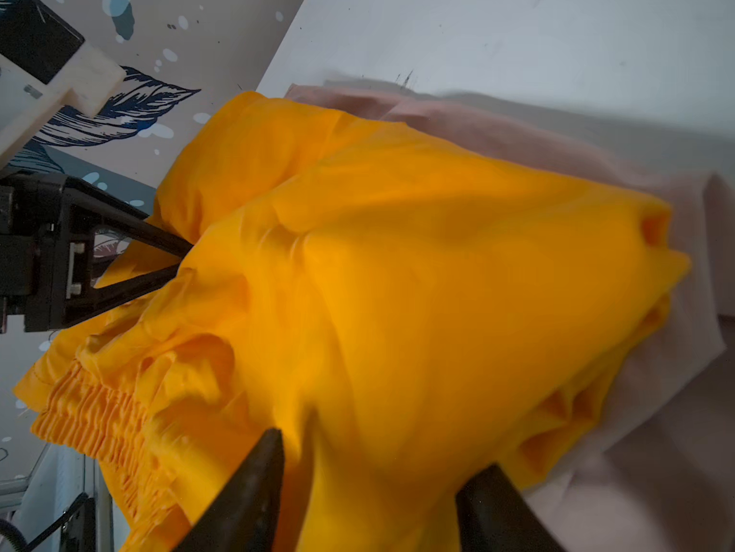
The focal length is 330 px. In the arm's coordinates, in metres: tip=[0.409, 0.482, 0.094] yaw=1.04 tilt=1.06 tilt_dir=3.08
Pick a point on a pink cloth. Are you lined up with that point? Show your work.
Pink cloth: at (707, 425)
Where the gripper would land if lowered straight down: (363, 443)
Gap right in the image ≈ 0.081 m
Gap up in the image ≈ 0.004 m
Image right, in the arm's axes = (cos(yaw), sin(yaw)) = (cos(1.04), sin(1.04)) = (0.506, 0.862)
Image up, in the arm's axes = (-sin(yaw), cos(yaw)) = (-0.862, 0.506)
Move = gap right · image right + gap up · image up = 0.081 · (0.506, 0.862) + 0.004 · (-0.862, 0.506) = (0.038, 0.072) m
Goal = tip + move = (0.409, 0.482) + (0.038, 0.072) = (0.447, 0.554) m
Distance to move = √(0.038² + 0.072²) = 0.081 m
Lined up (within 0.02 m)? 0.081 ≥ 0.02, so no
